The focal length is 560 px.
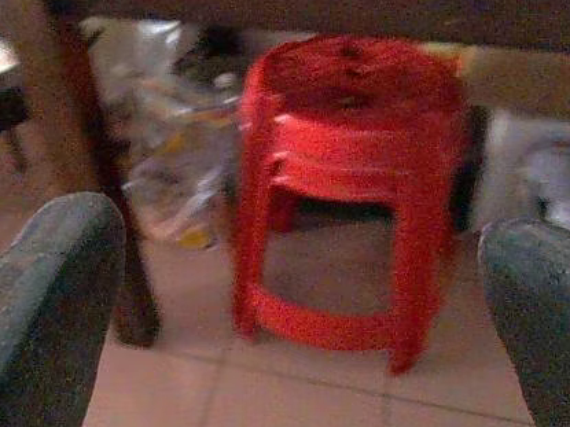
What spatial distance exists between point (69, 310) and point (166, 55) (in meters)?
1.006

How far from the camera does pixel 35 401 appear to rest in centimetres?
6.6

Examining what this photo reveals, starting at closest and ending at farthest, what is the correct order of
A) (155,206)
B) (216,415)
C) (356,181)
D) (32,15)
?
1. (32,15)
2. (356,181)
3. (216,415)
4. (155,206)

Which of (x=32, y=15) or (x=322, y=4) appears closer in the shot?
(x=322, y=4)

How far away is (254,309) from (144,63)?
0.496 metres

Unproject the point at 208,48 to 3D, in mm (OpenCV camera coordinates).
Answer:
(-157, -336, 1121)

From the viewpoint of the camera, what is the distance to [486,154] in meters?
1.028

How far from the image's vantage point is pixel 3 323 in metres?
0.063

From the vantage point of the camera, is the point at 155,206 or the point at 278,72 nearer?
the point at 278,72

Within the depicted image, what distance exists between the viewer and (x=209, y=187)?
1.033 metres

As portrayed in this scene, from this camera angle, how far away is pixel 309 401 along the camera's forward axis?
0.892 m

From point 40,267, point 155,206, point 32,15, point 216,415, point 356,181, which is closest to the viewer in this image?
point 40,267

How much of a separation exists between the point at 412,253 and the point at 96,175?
1.383 feet

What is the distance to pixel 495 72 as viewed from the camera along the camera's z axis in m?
0.929

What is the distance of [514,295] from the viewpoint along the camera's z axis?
0.299 ft

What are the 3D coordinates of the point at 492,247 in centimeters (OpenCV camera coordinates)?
(3.6, 0.6, 9.8)

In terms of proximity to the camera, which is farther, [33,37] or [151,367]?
[151,367]

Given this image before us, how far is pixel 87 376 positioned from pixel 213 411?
85.3 centimetres

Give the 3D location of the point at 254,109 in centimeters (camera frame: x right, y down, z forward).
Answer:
(-4.0, -13.6, 72.2)

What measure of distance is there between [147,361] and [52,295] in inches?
36.52

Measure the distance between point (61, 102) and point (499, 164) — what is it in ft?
2.474

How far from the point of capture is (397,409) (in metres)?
0.882

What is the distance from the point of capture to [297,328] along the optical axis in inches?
33.64
